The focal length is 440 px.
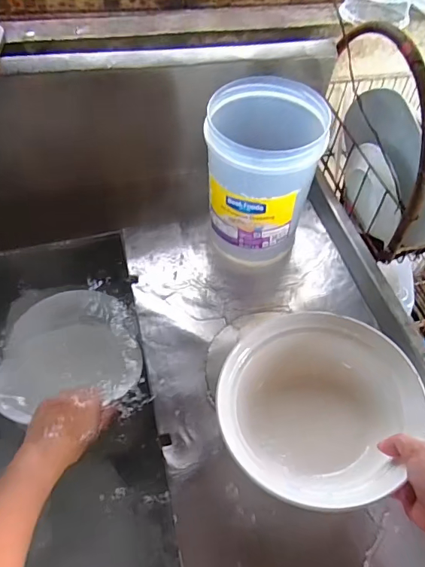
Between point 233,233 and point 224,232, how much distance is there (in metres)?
0.02

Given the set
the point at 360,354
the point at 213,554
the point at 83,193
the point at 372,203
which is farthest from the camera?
the point at 83,193

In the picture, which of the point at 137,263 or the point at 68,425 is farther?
the point at 137,263

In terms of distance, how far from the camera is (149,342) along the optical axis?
62.2cm

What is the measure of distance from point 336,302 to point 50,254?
459mm

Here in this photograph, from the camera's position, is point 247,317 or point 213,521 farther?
point 247,317

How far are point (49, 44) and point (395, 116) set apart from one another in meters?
0.50

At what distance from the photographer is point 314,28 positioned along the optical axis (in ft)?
2.42

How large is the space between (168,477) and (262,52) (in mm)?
625

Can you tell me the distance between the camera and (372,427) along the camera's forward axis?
20.48 inches

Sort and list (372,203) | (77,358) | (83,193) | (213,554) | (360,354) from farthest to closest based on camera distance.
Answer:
1. (83,193)
2. (372,203)
3. (77,358)
4. (360,354)
5. (213,554)

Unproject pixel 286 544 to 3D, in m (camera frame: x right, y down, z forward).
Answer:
(0.082, 0.288, 0.483)

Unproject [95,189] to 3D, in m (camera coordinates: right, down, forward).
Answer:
(-0.223, -0.180, 0.854)

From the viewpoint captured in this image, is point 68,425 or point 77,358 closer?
point 68,425

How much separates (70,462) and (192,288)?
301mm

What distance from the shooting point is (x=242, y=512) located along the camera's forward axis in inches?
19.67

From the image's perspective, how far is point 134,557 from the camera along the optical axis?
0.55 metres

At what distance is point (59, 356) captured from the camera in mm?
622

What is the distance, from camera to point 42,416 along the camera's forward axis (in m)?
0.52

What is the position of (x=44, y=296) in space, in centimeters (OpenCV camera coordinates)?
(-25.5, 2.0, 67.3)

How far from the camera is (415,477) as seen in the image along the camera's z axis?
0.43m

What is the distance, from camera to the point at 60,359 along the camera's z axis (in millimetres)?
619

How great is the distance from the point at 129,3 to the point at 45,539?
77.4 cm
